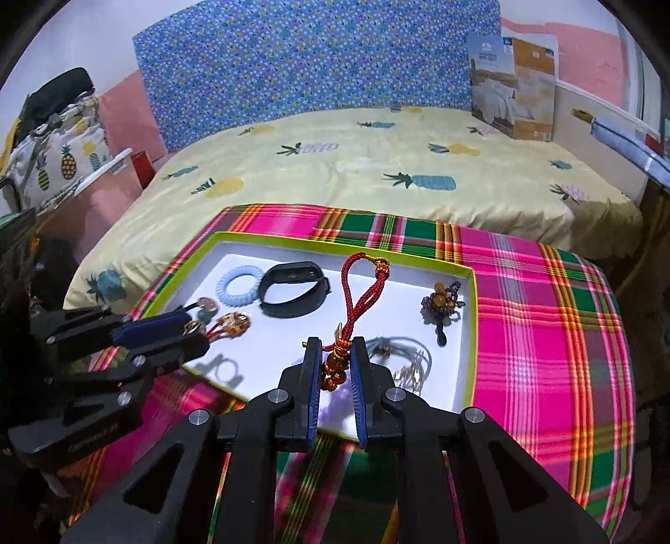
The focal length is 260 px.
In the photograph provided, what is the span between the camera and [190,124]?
3.381 feet

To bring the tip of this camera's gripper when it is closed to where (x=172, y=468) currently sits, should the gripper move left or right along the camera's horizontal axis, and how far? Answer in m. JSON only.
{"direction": "left", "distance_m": 0.047}

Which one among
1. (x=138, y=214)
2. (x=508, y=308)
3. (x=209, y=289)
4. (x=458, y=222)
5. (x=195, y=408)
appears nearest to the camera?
(x=195, y=408)

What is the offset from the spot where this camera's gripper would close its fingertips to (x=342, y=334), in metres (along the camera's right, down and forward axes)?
(0.004, -0.008, 0.006)

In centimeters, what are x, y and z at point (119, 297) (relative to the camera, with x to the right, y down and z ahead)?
(-52.0, 4.1, 46.7)

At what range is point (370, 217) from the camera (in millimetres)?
312

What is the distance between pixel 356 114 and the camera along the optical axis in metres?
1.040

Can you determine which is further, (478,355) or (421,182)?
(421,182)

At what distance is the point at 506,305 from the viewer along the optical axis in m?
0.202

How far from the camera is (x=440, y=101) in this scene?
1.054 metres

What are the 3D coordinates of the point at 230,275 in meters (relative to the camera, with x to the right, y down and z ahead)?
(-0.112, -0.006, 0.263)

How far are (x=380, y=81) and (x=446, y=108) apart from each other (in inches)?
15.72

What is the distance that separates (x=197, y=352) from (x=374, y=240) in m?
0.213

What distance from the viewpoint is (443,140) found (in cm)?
75.4

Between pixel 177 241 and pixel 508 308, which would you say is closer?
pixel 508 308

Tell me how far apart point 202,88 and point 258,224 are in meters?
1.197

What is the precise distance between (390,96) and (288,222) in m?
1.179

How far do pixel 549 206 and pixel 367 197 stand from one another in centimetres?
45.2

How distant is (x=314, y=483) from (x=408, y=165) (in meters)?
0.679

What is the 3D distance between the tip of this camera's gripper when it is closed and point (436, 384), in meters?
0.093

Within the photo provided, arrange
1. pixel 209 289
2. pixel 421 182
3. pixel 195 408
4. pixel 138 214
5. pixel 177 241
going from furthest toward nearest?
1. pixel 138 214
2. pixel 421 182
3. pixel 177 241
4. pixel 209 289
5. pixel 195 408

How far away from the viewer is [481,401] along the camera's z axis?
15.2 cm

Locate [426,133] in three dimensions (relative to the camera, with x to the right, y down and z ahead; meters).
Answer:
(0.356, -0.563, 0.821)

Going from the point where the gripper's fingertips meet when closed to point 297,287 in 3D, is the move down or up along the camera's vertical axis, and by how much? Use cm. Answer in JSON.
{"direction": "up", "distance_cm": 3.0}

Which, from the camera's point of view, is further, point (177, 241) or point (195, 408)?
point (177, 241)

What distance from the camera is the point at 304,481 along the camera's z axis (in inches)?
5.14

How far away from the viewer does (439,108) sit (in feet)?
3.507
